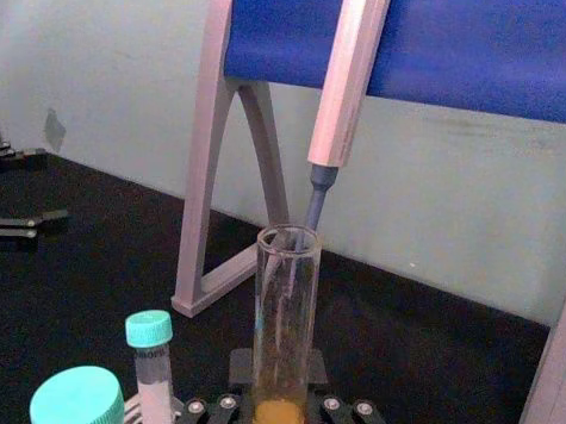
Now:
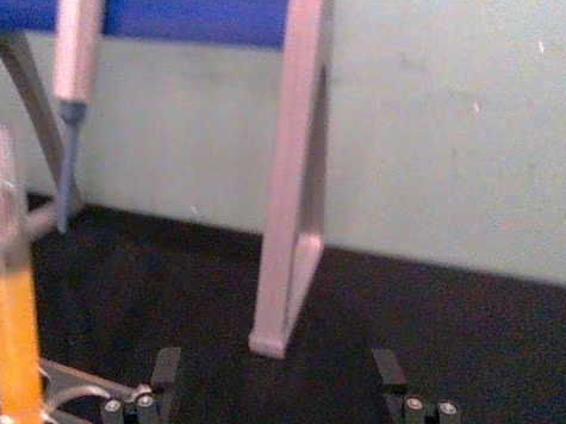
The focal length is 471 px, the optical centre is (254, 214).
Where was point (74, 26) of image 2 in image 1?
[340, 88]
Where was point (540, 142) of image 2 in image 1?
out of view
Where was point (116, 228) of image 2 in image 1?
[327, 275]
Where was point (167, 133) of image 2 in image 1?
[396, 183]
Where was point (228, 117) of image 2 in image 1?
[475, 173]
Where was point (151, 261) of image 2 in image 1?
[368, 326]
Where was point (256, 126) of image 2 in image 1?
[512, 188]
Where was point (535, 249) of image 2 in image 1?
out of view
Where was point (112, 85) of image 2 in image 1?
hidden
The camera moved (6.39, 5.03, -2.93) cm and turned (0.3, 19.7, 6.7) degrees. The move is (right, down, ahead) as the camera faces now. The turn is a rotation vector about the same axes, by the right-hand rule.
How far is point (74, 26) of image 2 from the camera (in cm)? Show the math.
In image 1: (340, 88)
Lens distortion: small
Corrected for the turn = (340, 88) rotated by (-0.3, -19.7, -6.7) degrees = (162, 91)
Disparity in x = 162 - 74 = 88 px
Pixels from centre = 162 - 254 = -92 px
Depth = (focal length × move right - pixels from centre × move ahead) / disparity = (471 × 6.39 - (-92) × (-2.93)) / 88 = (3009.69 - 269.56) / 88 = 2740.13 / 88 = 31.1 cm
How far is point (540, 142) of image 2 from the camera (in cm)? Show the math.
In image 1: out of view, so can't triangulate
Depth by eye ≈ 38.8 cm
